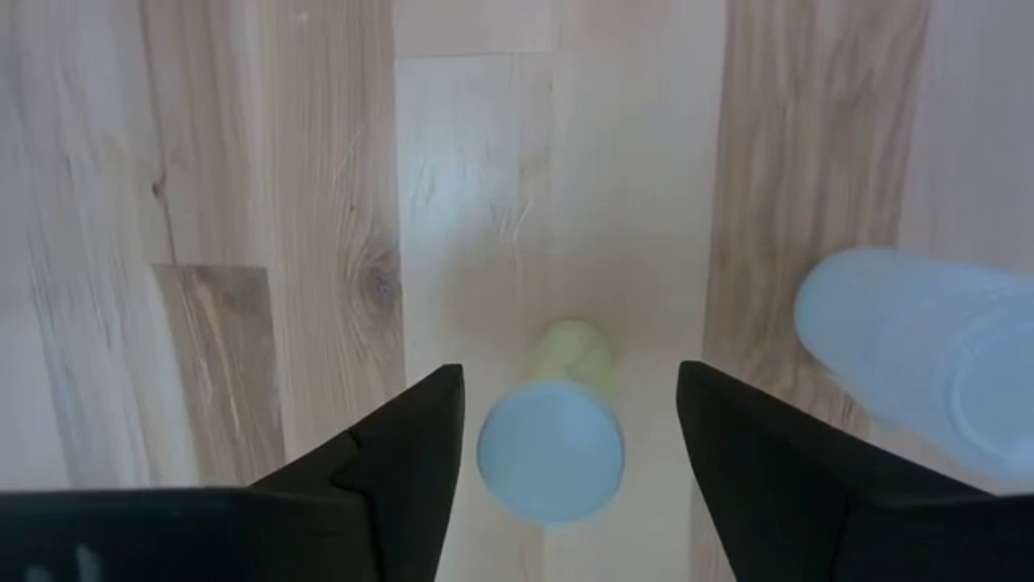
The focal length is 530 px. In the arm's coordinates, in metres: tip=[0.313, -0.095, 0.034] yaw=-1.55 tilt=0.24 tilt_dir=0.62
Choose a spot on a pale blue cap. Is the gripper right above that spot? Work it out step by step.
Pale blue cap: pixel (551, 437)
Spot straight below the gripper: (570, 387)
Gap right in the picture ≈ -0.002 m
Gap up in the picture ≈ -0.002 m
Picture right, in the arm's axes = (cos(yaw), sin(yaw)) = (cos(-1.55), sin(-1.55)) = (0.021, -1.000)
Picture up, in the arm's axes = (-sin(yaw), cos(yaw)) = (1.000, 0.021)
Move = gap right × picture right + gap up × picture up = -0.002 × (0.021, -1.000) + (-0.002) × (1.000, 0.021) = (-0.002, 0.002) m
Target = tip + move = (0.313, -0.095) + (-0.002, 0.002) = (0.311, -0.093) m
Distance to move = √((-0.002)² + 0.002²) = 0.003 m
Lined up (within 0.02 m)? 0.003 < 0.02, so yes
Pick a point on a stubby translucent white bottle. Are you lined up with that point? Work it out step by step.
Stubby translucent white bottle: pixel (929, 364)
Spot straight below the gripper: (570, 387)
Gap right in the picture ≈ 0.059 m
Gap up in the picture ≈ 0.012 m
Picture right, in the arm's axes = (cos(yaw), sin(yaw)) = (cos(-1.55), sin(-1.55)) = (0.021, -1.000)
Picture up, in the arm's axes = (-sin(yaw), cos(yaw)) = (1.000, 0.021)
Move = gap right × picture right + gap up × picture up = 0.059 × (0.021, -1.000) + 0.012 × (1.000, 0.021) = (0.013, -0.059) m
Target = tip + move = (0.313, -0.095) + (0.013, -0.059) = (0.326, -0.154) m
Distance to move = √(0.013² + (-0.059)²) = 0.060 m
Lined up (within 0.02 m)? 0.060 ≥ 0.02, so no
